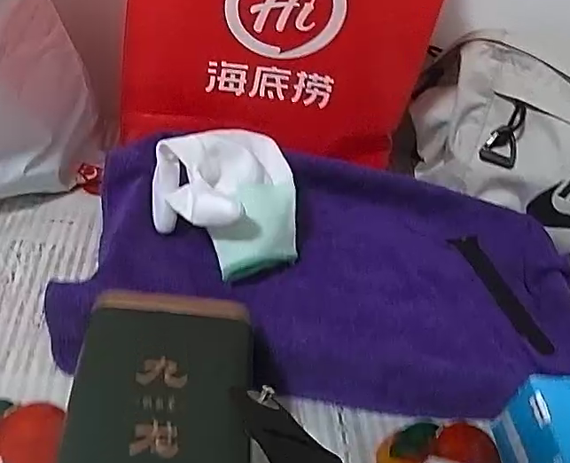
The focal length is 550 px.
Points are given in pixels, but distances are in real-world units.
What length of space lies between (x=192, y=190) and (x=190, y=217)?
0.02m

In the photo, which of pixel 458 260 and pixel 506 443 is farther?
pixel 458 260

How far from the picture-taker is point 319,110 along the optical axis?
433mm

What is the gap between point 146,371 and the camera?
220 mm

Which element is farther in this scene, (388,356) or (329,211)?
(329,211)

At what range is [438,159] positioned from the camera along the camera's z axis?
1.631 feet

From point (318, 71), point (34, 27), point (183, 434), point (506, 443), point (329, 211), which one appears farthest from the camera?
point (329, 211)

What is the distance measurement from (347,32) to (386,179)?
13.1cm

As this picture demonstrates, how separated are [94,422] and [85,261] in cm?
18.2

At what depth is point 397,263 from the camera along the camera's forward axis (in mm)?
412

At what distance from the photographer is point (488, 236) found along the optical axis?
0.46 meters

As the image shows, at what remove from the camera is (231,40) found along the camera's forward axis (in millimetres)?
396

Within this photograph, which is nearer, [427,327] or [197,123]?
[427,327]

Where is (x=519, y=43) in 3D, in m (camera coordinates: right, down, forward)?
(0.201, -0.185, 0.445)

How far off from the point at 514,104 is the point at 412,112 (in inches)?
3.69

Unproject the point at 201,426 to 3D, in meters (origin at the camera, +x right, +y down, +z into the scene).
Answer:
(-0.034, 0.076, 0.204)

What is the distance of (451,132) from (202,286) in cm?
27.4

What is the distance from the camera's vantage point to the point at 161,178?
0.36 meters

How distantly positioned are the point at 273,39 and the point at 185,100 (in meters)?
0.08

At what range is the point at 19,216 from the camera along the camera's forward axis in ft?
1.27

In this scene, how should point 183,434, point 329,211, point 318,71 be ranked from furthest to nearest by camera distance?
point 329,211
point 318,71
point 183,434

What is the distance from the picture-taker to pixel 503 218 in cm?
46.3

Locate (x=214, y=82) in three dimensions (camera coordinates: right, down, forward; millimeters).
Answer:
(-56, -120, 417)
